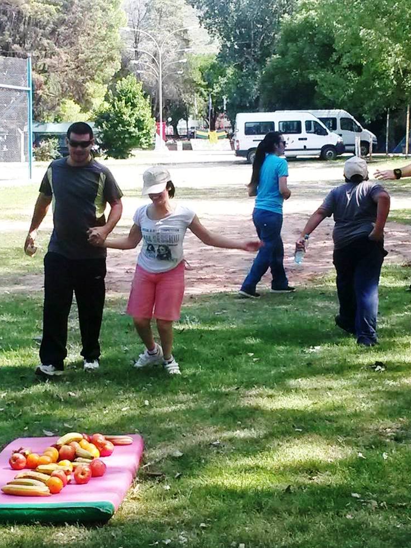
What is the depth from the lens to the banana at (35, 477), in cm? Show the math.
Edges: (17, 474), (48, 478)
Real size across the line of sight ≈ 15.9 cm
Apparent size = √((48 − 17)² + (478 − 474)²) = 31 px
Focal length ≈ 1070 px
Depth = focal length × real size / apparent size = 1070 × 15.9 / 31 = 548.8 cm
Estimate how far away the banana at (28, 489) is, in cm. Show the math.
Edges: (1, 489), (49, 491)
Real size across the line of sight ≈ 23.5 cm
Apparent size = √((49 − 1)² + (491 − 489)²) = 48 px
Depth = focal length × real size / apparent size = 1070 × 23.5 / 48 = 523.9 cm
